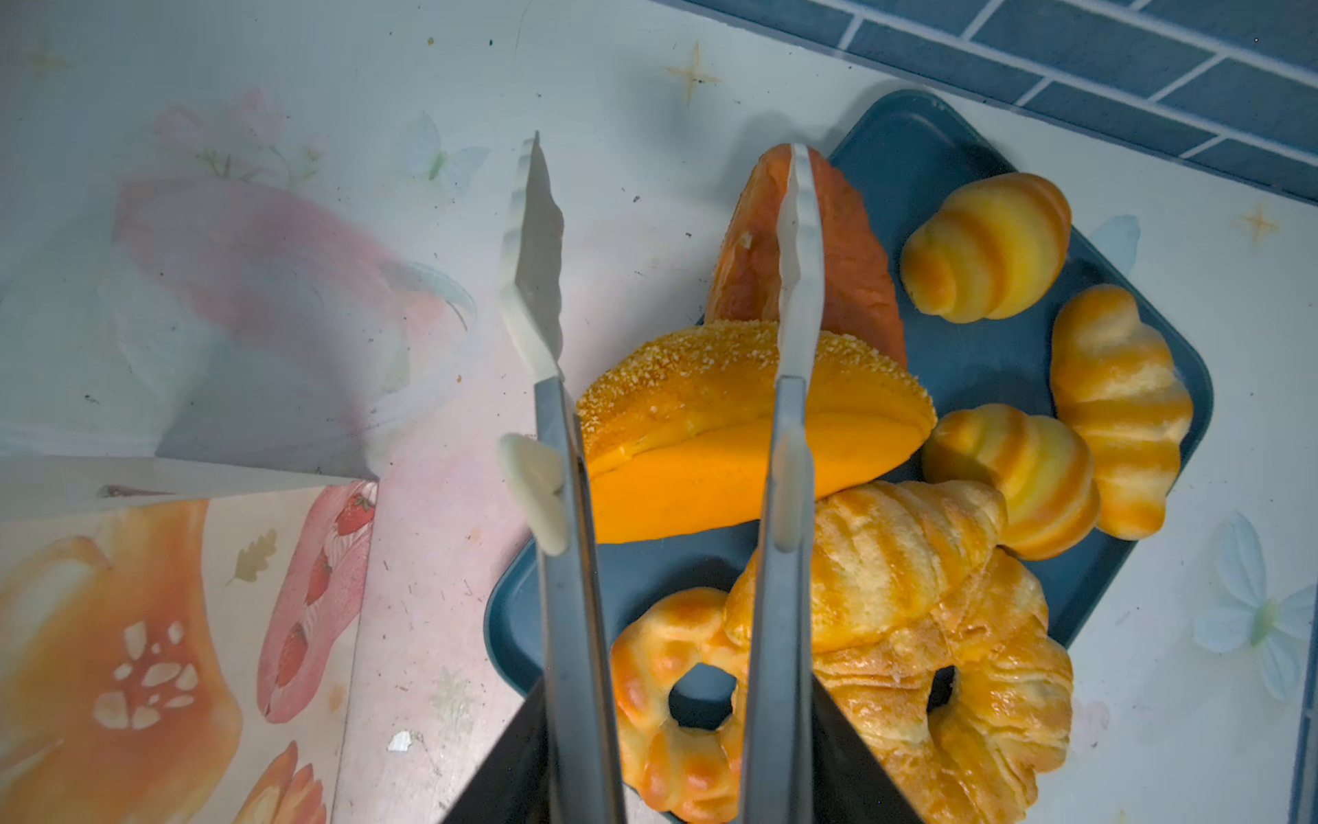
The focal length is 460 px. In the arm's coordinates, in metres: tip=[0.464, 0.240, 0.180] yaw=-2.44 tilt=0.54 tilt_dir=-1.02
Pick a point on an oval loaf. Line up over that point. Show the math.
Oval loaf: pixel (685, 428)
Where the gripper would land: (640, 552)
Error right in the picture ~ 0.013 m
Error up in the picture ~ 0.057 m
Picture right, in the arm's axes = (cos(yaw), sin(yaw)) = (cos(-2.44), sin(-2.44)) = (-0.764, -0.645)
Picture up, in the arm's axes = (-sin(yaw), cos(yaw)) = (0.645, -0.764)
Move = error right * picture right + error up * picture up = 0.013 * (-0.764, -0.645) + 0.057 * (0.645, -0.764) = (0.027, -0.052) m
New position = tip + move = (0.464, 0.240) + (0.027, -0.052) = (0.491, 0.188) m
Distance to move = sqrt(0.027**2 + (-0.052)**2) = 0.059 m
Lined up before moving (within 0.02 m)? 0.059 >= 0.02, so no
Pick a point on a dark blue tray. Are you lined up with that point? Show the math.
Dark blue tray: pixel (927, 143)
Where the gripper would land: (640, 552)
Error right in the picture ~ 0.169 m
Error up in the picture ~ 0.221 m
Picture right, in the arm's axes = (cos(yaw), sin(yaw)) = (cos(-2.44), sin(-2.44)) = (-0.764, -0.645)
Picture up, in the arm's axes = (-sin(yaw), cos(yaw)) = (0.645, -0.764)
Move = error right * picture right + error up * picture up = 0.169 * (-0.764, -0.645) + 0.221 * (0.645, -0.764) = (0.013, -0.278) m
New position = tip + move = (0.464, 0.240) + (0.013, -0.278) = (0.477, -0.038) m
Distance to move = sqrt(0.013**2 + (-0.278)**2) = 0.278 m
Lined up (within 0.02 m)? 0.278 >= 0.02, so no
